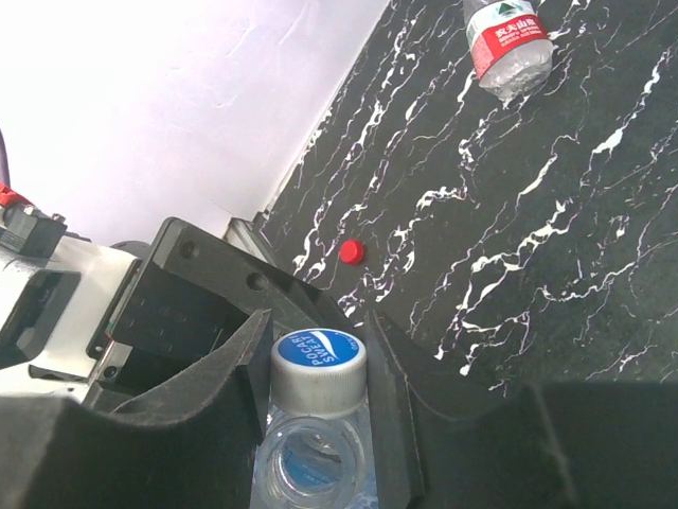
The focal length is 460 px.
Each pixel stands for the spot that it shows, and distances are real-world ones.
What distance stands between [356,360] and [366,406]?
16 mm

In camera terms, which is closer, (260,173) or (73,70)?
(73,70)

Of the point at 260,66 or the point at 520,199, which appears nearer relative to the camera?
the point at 520,199

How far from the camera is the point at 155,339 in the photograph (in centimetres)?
20.8

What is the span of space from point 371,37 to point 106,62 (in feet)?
1.18

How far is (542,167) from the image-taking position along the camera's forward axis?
1.507ft

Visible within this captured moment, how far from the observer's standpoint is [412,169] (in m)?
0.57

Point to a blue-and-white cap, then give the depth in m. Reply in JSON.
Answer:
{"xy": [319, 369], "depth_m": 0.128}

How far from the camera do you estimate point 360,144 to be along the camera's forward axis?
2.100 ft

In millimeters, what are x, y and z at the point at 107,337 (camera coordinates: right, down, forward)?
(-105, 38, 205)

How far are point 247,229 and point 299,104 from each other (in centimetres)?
22.8

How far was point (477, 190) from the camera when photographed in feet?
1.65

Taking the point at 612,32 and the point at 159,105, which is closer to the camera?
the point at 612,32

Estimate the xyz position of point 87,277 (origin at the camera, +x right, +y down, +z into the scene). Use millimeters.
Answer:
(-110, 10, 196)

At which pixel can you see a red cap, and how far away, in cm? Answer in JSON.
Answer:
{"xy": [352, 251], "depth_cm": 59.7}

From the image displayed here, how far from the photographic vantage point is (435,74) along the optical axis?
57.2 cm

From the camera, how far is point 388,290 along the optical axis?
0.56 m

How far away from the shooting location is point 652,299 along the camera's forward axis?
37.6 cm

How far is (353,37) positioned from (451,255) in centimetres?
39.4
